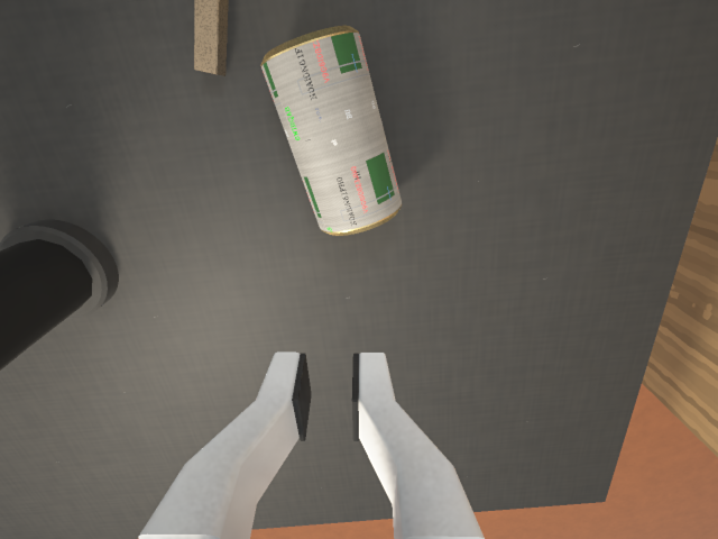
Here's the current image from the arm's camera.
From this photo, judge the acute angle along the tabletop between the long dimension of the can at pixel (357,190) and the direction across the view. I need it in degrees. 73
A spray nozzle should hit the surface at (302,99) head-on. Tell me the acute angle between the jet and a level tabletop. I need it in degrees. 70
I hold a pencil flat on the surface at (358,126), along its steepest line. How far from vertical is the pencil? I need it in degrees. 59
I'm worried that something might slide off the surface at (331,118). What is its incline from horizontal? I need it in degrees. 4
